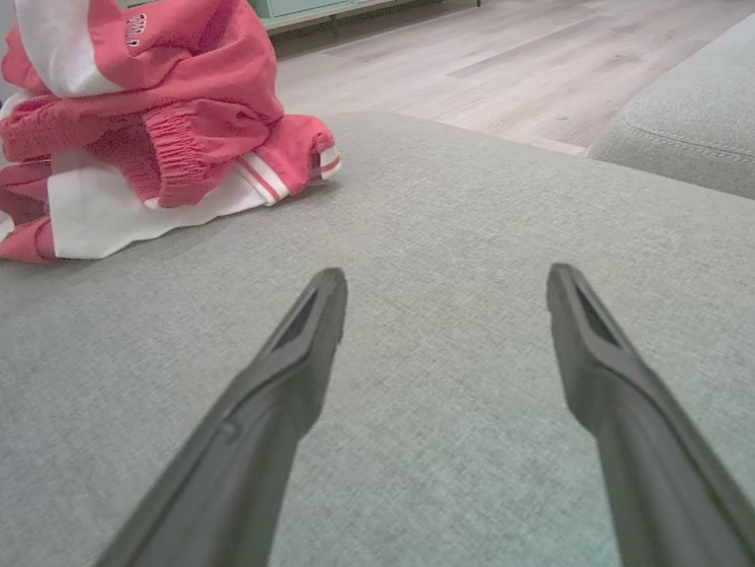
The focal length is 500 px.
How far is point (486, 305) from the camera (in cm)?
21.1
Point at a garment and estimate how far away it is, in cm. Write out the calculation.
Pixel: (148, 114)
Endpoints: (17, 92), (337, 168)
Apparent size = sqrt((337 - 17)^2 + (168 - 92)^2) = 329 px
True size: about 19.5 cm
Depth = focal length * true size / apparent size = 500 * 19.5 / 329 = 29.6 cm
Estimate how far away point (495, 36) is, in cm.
229.9
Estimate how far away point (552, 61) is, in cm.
189.0
